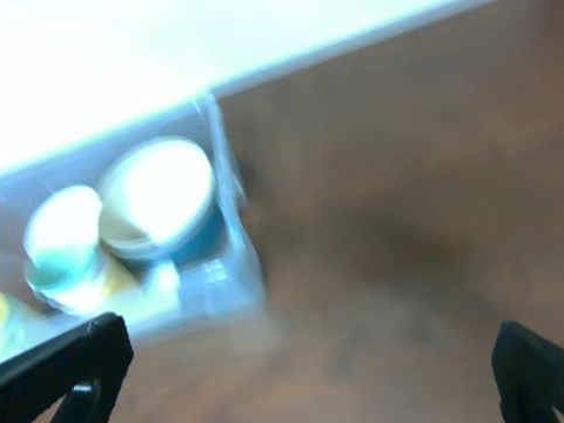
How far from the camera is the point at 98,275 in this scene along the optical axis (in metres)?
0.44

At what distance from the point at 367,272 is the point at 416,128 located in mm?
238

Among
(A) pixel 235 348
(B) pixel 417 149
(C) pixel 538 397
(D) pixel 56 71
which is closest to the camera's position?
(C) pixel 538 397

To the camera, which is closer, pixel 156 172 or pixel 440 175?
pixel 440 175

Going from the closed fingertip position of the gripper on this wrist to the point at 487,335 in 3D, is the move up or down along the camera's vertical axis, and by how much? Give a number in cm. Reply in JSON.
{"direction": "down", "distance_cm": 9.3}

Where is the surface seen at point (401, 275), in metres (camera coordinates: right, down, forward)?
(0.140, 0.075, 0.438)

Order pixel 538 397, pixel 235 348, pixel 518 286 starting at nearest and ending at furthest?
pixel 538 397, pixel 518 286, pixel 235 348

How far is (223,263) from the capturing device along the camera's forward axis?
370mm

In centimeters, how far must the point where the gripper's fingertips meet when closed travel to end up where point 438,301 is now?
36.3

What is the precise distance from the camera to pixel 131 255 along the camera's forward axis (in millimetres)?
472

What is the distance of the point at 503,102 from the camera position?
529 millimetres

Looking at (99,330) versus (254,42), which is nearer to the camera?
(99,330)

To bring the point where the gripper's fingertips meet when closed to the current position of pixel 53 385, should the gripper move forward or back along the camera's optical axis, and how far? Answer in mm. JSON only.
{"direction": "back", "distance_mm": 20}

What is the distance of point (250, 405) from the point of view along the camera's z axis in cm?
41.4

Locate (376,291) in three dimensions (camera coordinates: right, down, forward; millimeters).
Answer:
(110, 93, 437)

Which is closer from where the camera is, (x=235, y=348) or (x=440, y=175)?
(x=235, y=348)

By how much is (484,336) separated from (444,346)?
0.135 ft

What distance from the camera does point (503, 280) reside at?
0.40 meters

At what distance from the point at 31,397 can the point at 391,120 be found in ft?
1.88

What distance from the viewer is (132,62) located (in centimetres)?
67.1

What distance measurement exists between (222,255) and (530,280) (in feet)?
1.22

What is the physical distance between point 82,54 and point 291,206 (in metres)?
0.44

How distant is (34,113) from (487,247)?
2.592ft

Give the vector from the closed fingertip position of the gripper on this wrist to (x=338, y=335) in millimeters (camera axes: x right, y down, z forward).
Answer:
(59, 104, 330)

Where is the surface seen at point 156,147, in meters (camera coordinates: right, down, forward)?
(-0.171, -0.088, 0.534)

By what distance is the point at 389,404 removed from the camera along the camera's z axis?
1.224 feet

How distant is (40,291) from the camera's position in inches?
16.94
